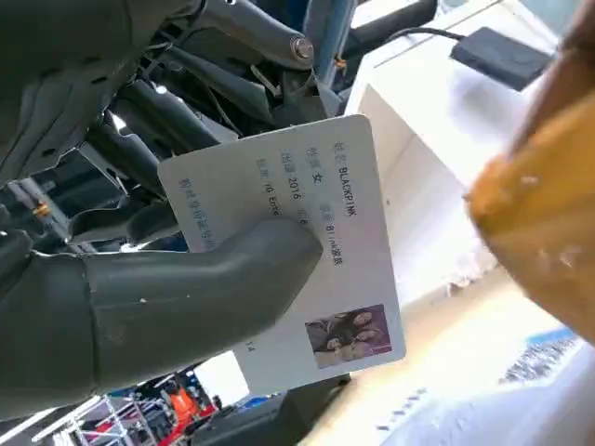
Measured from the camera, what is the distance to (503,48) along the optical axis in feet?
1.089

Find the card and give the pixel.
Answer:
[325, 233]

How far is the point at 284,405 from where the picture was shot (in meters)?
0.357

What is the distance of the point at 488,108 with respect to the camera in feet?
1.193

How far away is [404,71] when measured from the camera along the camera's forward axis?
1.220ft

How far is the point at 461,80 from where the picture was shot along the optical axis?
0.373 meters

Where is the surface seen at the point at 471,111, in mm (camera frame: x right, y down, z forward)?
(156, -100, 361)

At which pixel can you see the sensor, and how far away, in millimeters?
[507,56], 326 millimeters

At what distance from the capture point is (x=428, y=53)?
382 mm

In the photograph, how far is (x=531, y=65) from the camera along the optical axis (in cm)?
32.0

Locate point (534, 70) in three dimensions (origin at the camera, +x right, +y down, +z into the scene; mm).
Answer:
(185, -120, 316)

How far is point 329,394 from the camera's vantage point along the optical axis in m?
0.435
